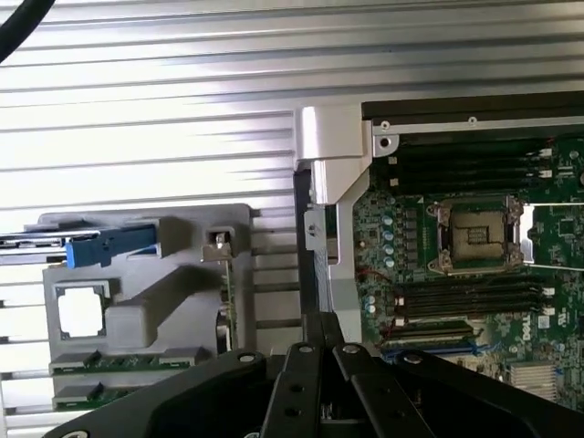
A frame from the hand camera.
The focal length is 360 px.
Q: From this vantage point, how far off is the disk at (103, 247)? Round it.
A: I'd say 24 centimeters.
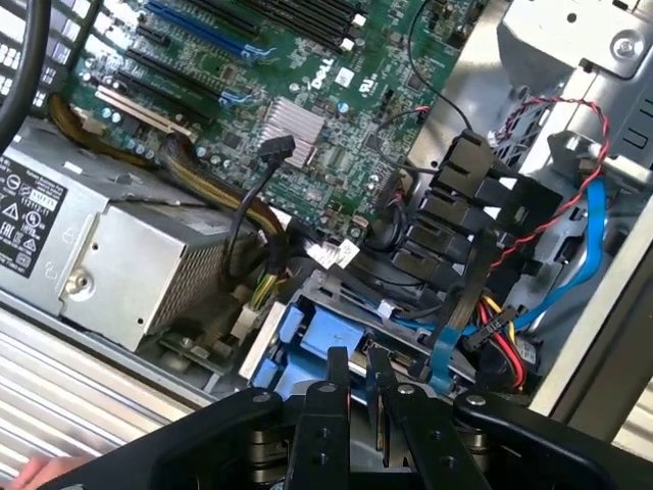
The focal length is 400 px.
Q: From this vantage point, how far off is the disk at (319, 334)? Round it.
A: I'd say 20 centimeters.
